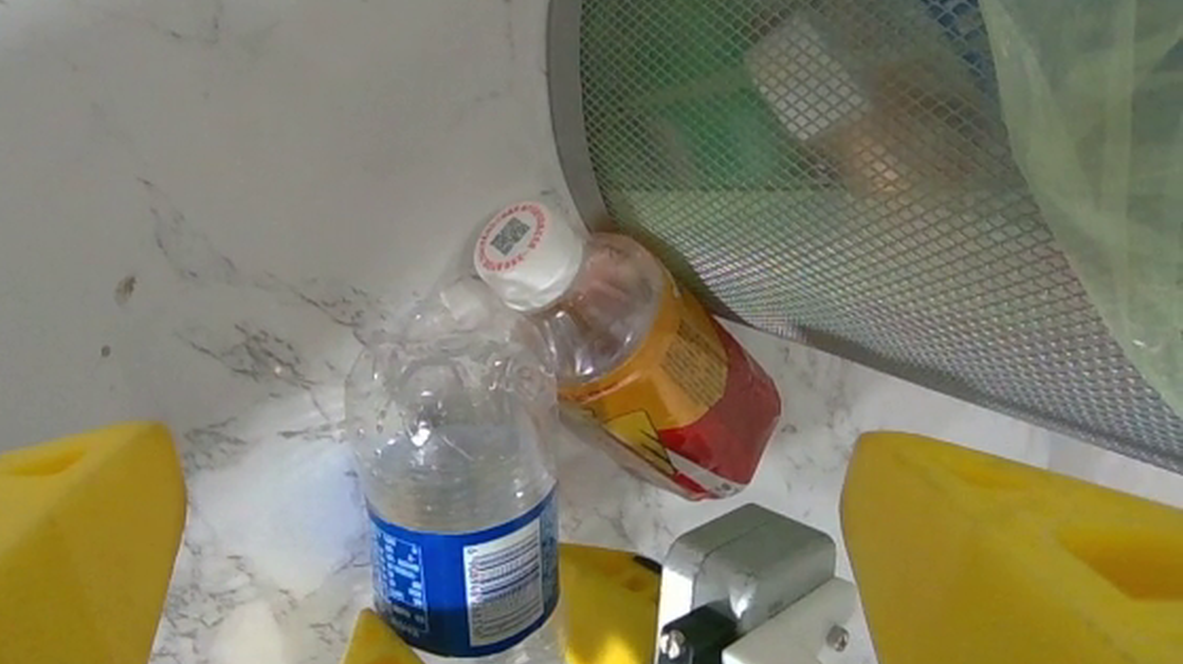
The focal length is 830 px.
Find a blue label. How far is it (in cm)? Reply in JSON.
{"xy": [460, 595], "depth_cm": 22.2}
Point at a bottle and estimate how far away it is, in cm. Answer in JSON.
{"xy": [659, 383], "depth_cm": 25.7}
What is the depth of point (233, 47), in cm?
21.8
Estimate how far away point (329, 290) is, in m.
0.245
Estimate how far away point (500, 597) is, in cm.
22.6
